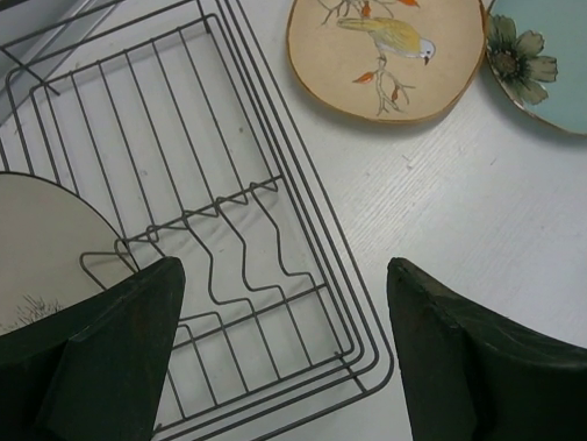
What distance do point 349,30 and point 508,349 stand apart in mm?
448

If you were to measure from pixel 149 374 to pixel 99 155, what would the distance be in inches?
15.59

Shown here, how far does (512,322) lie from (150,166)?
420mm

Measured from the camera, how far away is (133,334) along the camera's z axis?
10.8cm

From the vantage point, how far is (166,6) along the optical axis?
1.523 ft

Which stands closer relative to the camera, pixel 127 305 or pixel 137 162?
pixel 127 305

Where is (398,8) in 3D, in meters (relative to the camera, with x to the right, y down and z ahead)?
(0.108, -0.219, 0.465)

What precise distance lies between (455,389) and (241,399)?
35.8cm

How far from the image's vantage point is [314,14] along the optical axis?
0.47 m

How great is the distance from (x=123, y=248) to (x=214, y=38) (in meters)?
0.24

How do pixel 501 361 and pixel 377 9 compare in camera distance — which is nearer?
pixel 501 361

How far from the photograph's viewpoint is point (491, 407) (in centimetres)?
6.8

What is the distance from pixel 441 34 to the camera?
454mm

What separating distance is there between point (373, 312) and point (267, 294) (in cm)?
9.9

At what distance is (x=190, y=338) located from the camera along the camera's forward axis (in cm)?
41.8

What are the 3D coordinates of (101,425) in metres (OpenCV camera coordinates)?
(-0.039, 0.041, 0.092)

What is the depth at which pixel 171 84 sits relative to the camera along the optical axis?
47.5 cm

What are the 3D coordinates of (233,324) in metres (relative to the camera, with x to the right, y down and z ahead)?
(-0.055, 0.095, 0.419)

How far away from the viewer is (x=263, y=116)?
1.491 feet

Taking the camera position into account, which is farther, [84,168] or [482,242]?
[84,168]

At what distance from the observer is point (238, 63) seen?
474mm

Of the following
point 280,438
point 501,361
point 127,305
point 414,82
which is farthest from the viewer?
point 414,82

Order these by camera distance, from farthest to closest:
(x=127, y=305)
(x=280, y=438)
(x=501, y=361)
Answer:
(x=280, y=438) > (x=127, y=305) > (x=501, y=361)
